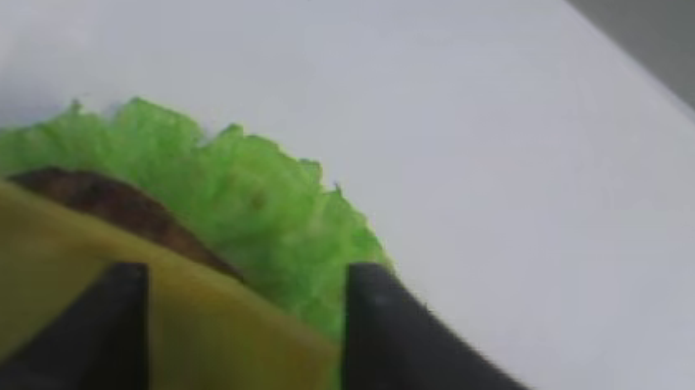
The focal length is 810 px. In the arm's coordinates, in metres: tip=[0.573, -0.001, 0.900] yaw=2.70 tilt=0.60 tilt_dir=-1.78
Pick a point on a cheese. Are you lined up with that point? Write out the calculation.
Cheese: at (12, 331)
Where the gripper would land, going straight down: (259, 323)
Offset right in the image ≈ -0.043 m
Offset up in the image ≈ -0.001 m
Image right, in the arm's axes = (cos(yaw), sin(yaw)) = (cos(2.70), sin(2.70)) = (-0.904, 0.427)
Image up, in the arm's axes = (-sin(yaw), cos(yaw)) = (-0.427, -0.904)
Move = offset right × image right + offset up × image up = -0.043 × (-0.904, 0.427) + (-0.001) × (-0.427, -0.904) = (0.039, -0.017) m
Goal = tip + move = (0.573, -0.001) + (0.039, -0.017) = (0.612, -0.018) m
Distance to move = √(0.039² + (-0.017)²) = 0.043 m
Lined up (within 0.02 m)? 0.043 ≥ 0.02, so no
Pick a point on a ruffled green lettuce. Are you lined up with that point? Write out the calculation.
Ruffled green lettuce: at (260, 200)
Where the gripper would land, going straight down: (259, 323)
Offset right in the image ≈ -0.003 m
Offset up in the image ≈ 0.024 m
Image right, in the arm's axes = (cos(yaw), sin(yaw)) = (cos(2.70), sin(2.70)) = (-0.904, 0.427)
Image up, in the arm's axes = (-sin(yaw), cos(yaw)) = (-0.427, -0.904)
Move = offset right × image right + offset up × image up = -0.003 × (-0.904, 0.427) + 0.024 × (-0.427, -0.904) = (-0.008, -0.023) m
Goal = tip + move = (0.573, -0.001) + (-0.008, -0.023) = (0.565, -0.024) m
Distance to move = √((-0.008)² + (-0.023)²) = 0.024 m
Lined up (within 0.02 m)? 0.024 ≥ 0.02, so no
